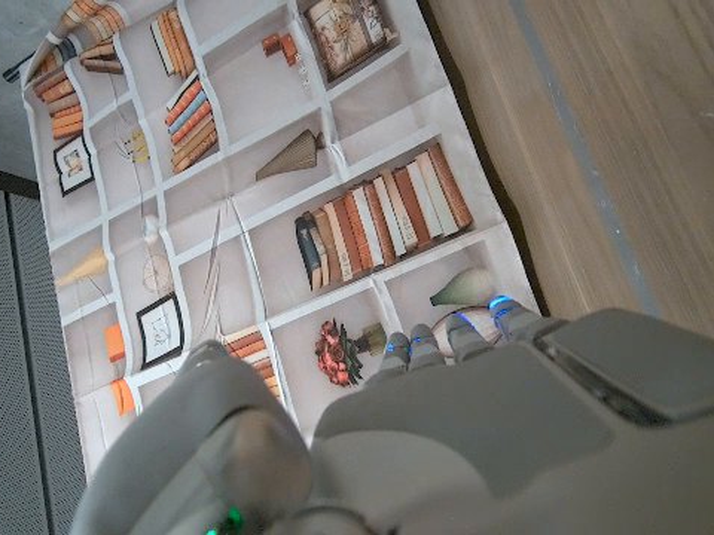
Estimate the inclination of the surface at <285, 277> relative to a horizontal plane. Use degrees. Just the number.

90

